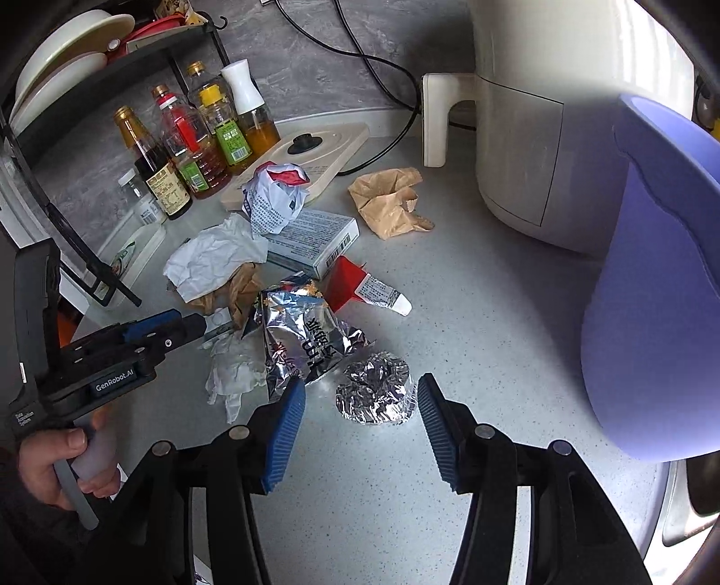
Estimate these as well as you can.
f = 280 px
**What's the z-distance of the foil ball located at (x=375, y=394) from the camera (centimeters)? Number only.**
13.7

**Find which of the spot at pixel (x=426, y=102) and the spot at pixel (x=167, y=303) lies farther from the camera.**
spot at pixel (x=167, y=303)

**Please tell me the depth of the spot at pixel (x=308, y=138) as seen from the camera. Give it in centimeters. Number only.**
35.4

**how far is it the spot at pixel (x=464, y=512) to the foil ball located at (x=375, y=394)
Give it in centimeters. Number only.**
9.3

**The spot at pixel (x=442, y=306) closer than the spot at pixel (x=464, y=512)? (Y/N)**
N

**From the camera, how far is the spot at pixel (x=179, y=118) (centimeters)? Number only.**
29.6

